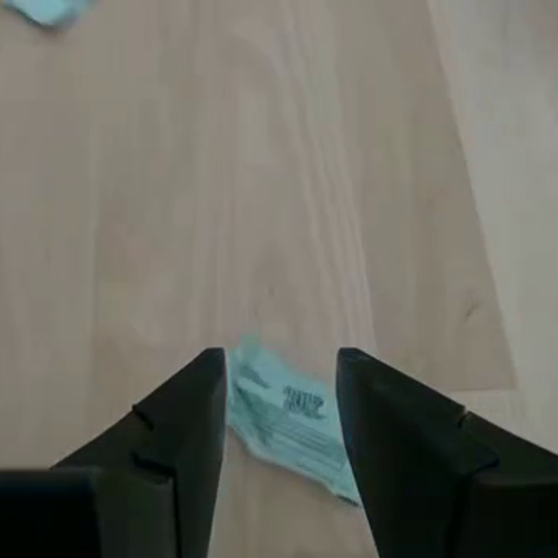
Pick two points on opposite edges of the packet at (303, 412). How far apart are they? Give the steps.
Real span ~ 2.9 cm
Endpoints: (272, 463), (323, 381)
Apparent span = sqrt((323 - 272)**2 + (463 - 381)**2) = 97 px
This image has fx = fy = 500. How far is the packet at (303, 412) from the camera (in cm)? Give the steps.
Distance from the camera = focal length * real span / apparent span = 500 * 2.9 / 97 = 14.9 cm
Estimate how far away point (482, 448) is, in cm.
6.3
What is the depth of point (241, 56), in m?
0.200
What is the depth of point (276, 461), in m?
0.148
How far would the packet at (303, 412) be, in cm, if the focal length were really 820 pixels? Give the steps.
Distance from the camera = focal length * real span / apparent span = 820 * 2.9 / 97 = 24.5 cm
